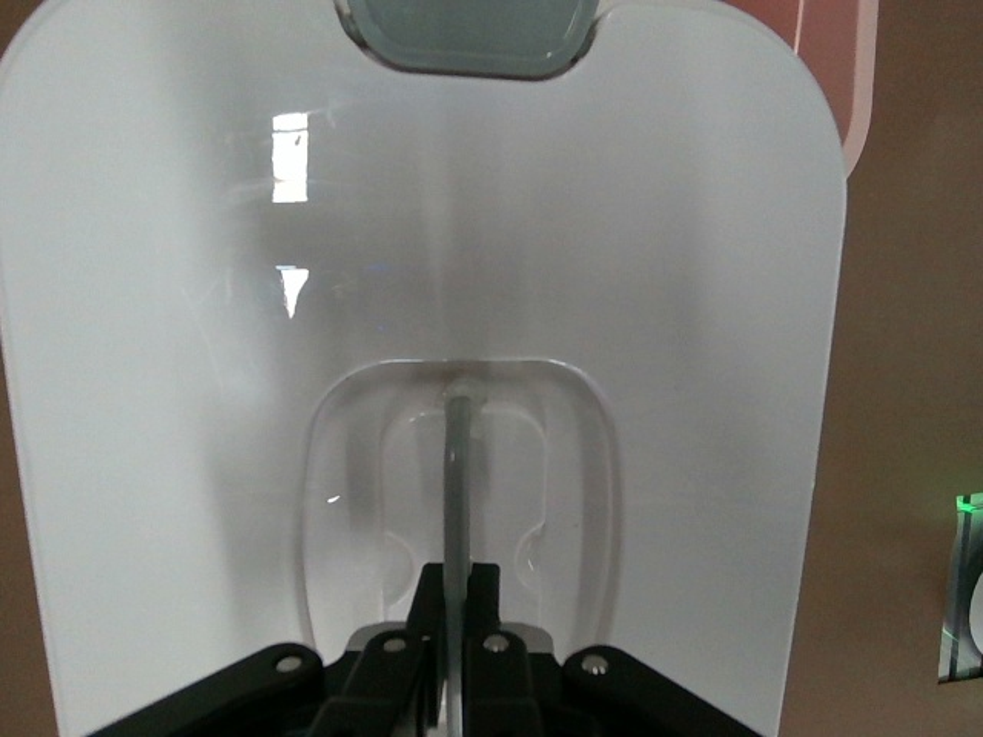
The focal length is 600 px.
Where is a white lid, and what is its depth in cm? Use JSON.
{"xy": [201, 384], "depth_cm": 17.6}
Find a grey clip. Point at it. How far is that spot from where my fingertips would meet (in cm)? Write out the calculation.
Where the fingertips would meet: pixel (458, 600), depth: about 16.4 cm
Grey clip: pixel (469, 36), depth: about 16.8 cm
Ahead = object depth - fingertip depth = 16.8 - 16.4 = 0.4 cm
Right of the fingertips: about 0.3 cm
Down from the fingertips: about -15.9 cm
Total distance = sqrt(ahead^2 + right^2 + down^2) = sqrt(0.4^2 + 0.3^2 + (-15.9)^2) = 15.9 cm
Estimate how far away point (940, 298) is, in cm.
50.1
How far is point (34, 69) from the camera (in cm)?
14.9
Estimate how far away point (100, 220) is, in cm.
16.0
